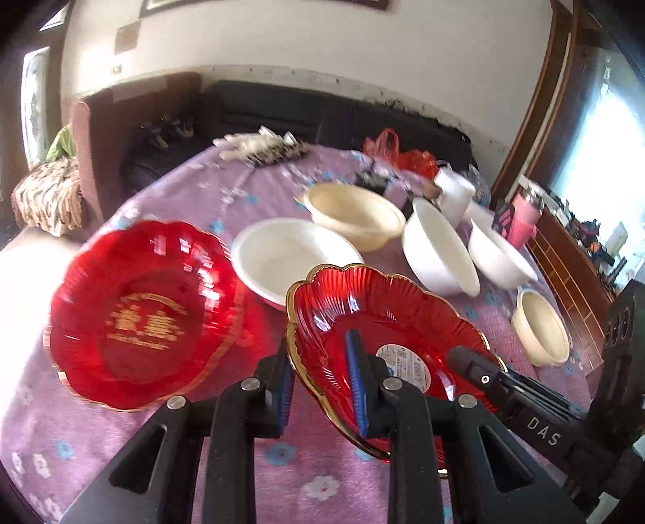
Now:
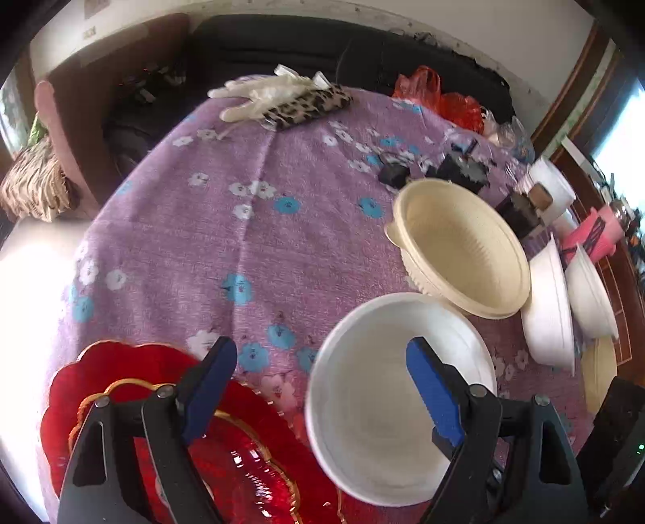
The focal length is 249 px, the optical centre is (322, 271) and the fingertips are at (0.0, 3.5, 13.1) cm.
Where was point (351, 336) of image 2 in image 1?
[259, 236]
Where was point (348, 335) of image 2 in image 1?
[256, 235]
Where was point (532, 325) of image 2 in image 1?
[407, 248]
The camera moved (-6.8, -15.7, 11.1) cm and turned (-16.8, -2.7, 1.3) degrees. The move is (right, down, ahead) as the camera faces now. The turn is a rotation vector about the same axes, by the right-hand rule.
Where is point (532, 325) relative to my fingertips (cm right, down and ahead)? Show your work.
In image 1: (407, 248)
Lens distortion: too large to triangulate
Depth ≈ 15.7 cm
Right of the camera ≈ 18.7 cm
Down from the camera ≈ 4.8 cm
From the fingertips = (right, down, depth) − fingertips = (18.7, 4.8, 15.7) − (0.0, 3.5, 13.1) = (18.7, 1.3, 2.6) cm
Is that point where the fingertips would close? no
